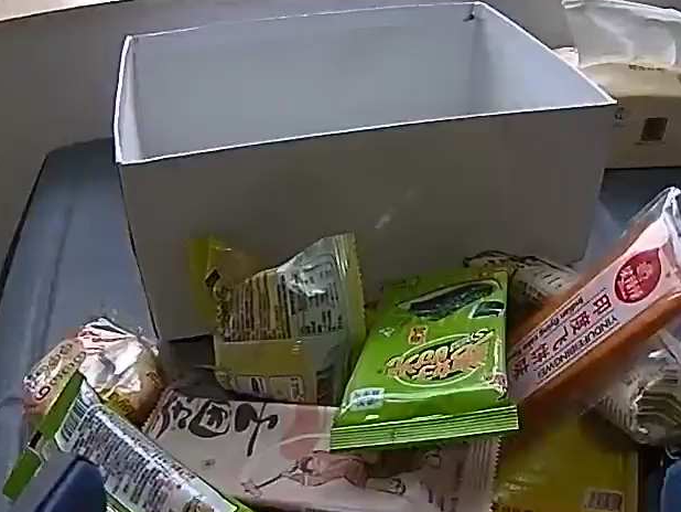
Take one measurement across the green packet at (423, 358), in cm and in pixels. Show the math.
Real span ≈ 7.0 cm
Edges: (355, 364), (505, 351)
Span in pixels = √((505 - 355)² + (364 - 351)²) = 151 px
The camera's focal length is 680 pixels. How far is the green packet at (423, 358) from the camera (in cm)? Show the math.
Depth = focal length × real span / span in pixels = 680 × 7.0 / 151 = 31.5 cm
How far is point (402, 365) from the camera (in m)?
0.309
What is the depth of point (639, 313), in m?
0.287
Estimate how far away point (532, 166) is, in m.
0.391
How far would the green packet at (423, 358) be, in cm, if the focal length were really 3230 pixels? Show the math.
Depth = focal length × real span / span in pixels = 3230 × 7.0 / 151 = 149.7 cm
